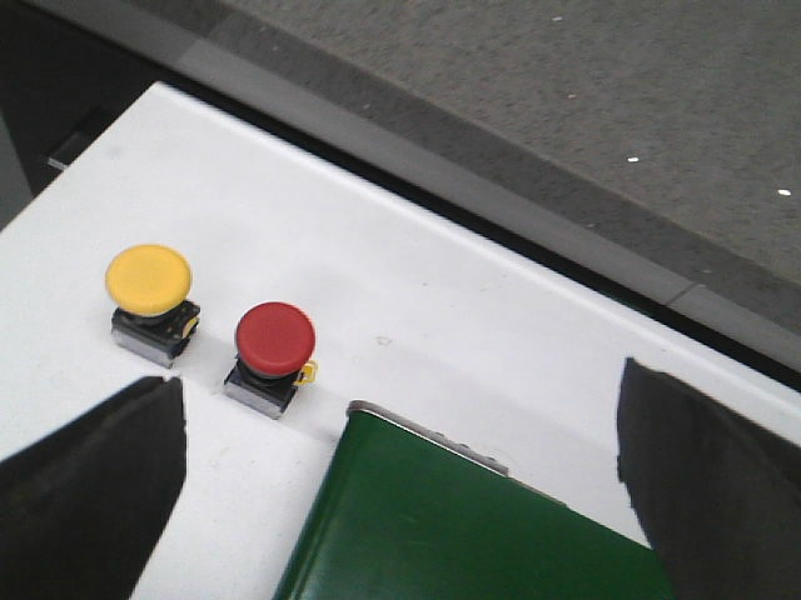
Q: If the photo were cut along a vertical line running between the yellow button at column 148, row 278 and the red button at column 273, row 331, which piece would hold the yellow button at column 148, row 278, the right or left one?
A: left
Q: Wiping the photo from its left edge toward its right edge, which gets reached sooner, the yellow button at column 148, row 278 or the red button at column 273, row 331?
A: the yellow button
